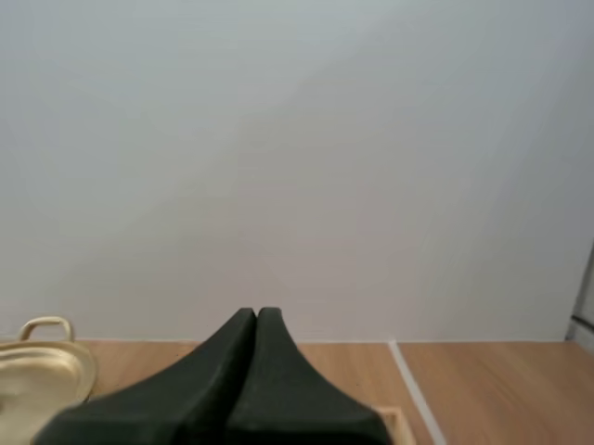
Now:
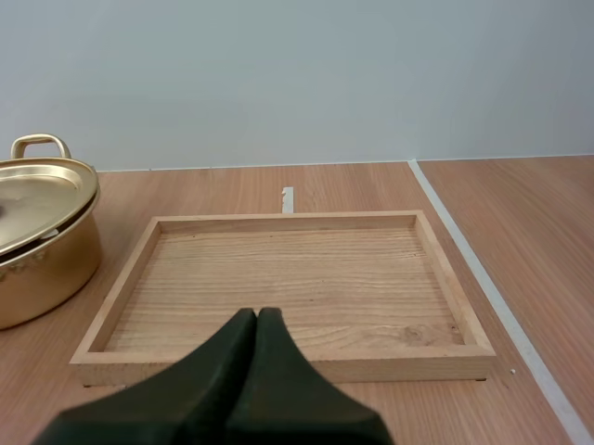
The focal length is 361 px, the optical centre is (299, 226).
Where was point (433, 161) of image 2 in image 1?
[412, 343]
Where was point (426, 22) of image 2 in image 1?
[396, 232]
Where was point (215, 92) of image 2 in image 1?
[215, 276]
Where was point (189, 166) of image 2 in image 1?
[182, 338]
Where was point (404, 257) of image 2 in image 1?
out of view
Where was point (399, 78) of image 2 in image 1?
[376, 272]
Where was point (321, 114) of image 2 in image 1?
[308, 299]
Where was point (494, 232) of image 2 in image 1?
[471, 431]
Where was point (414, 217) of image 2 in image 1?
[393, 415]
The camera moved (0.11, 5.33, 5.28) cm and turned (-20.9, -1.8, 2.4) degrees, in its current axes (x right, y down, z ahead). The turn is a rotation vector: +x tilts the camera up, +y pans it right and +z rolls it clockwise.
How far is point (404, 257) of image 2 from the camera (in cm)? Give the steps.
Same point in image 1: out of view, so can't triangulate
Depth by eye: about 30.9 cm
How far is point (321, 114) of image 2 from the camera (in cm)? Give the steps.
Same point in image 1: (308, 299)
Lens distortion: small
With the camera's turn undone = (308, 299) rotated by (20.9, 1.8, -2.4) degrees = (320, 165)
Disparity in y = 165 - 114 = 51 px
Pixels from centre = 165 - 226 = -61 px
Depth = (focal length * move down - pixels from centre * move ahead) / disparity = (361 * 5.33 - (-61) * 5.28) / 51 = (1924.13 - (-322.08)) / 51 = 2246.21 / 51 = 44.0 cm
